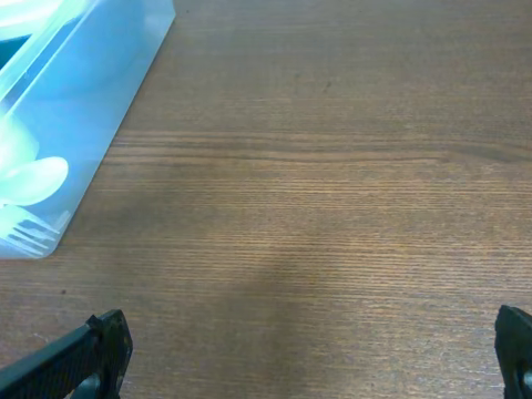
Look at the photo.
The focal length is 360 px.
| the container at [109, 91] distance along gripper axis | 214 mm |
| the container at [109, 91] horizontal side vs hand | left |
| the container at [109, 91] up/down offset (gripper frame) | up by 31 mm |
